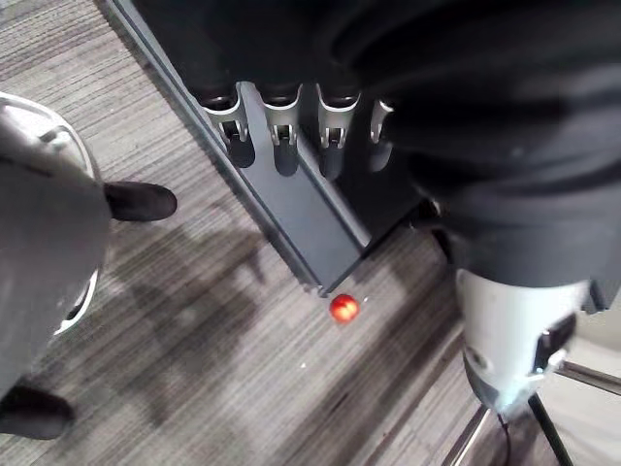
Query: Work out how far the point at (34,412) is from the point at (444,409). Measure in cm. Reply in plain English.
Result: I'd say 84 centimetres.
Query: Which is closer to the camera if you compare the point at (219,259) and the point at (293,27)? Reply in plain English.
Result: That would be the point at (293,27).
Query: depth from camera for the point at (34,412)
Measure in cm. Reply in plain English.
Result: The camera is 43 centimetres from the point at (34,412).
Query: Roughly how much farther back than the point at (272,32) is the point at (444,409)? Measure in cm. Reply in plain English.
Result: by 70 centimetres
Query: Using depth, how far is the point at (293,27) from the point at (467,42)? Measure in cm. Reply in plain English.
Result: I get 4 centimetres.
